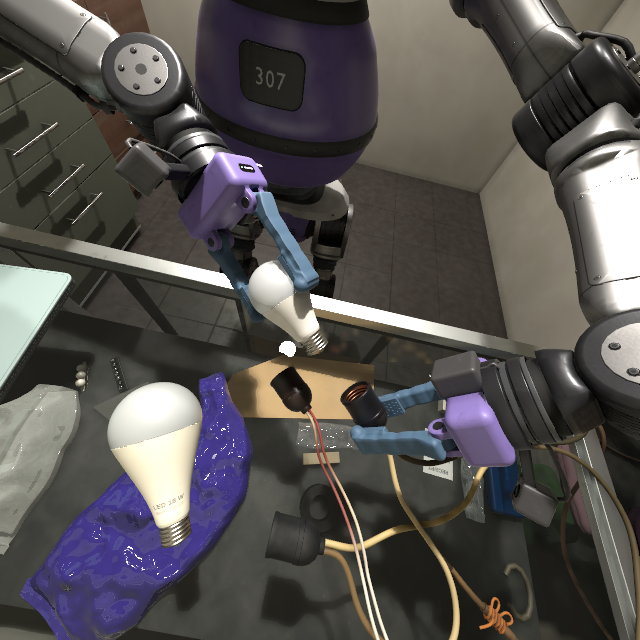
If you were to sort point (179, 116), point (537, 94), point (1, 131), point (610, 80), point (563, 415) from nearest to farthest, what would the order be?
point (563, 415)
point (179, 116)
point (610, 80)
point (537, 94)
point (1, 131)

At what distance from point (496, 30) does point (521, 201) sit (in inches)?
70.17

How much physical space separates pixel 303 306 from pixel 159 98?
21.1 centimetres

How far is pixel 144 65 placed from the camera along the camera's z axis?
21.8cm

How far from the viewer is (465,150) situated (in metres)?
1.983

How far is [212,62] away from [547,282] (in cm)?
166.5

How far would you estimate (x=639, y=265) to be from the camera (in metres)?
0.183

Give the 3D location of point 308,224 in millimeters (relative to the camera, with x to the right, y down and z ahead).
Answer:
(-39, -326, 907)

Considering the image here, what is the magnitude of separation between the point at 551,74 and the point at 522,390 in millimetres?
375

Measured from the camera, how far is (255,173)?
0.243 meters

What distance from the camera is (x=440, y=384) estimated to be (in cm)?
21.9

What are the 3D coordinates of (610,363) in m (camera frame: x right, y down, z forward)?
(0.174, 0.026, 0.159)

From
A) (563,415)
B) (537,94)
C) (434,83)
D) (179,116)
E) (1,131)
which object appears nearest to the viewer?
(563,415)

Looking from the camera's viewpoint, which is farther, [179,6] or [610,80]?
[179,6]

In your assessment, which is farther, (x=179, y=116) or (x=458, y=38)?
(x=458, y=38)

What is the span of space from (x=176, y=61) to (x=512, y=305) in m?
1.867

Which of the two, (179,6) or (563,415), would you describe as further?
(179,6)

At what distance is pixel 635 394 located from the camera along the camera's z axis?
0.479 feet

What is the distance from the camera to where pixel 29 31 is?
0.221 meters

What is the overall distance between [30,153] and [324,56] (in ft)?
3.519

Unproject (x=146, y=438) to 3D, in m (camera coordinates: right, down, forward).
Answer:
(-0.154, 0.105, 0.236)

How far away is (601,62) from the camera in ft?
0.832

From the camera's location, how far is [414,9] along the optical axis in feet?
4.749
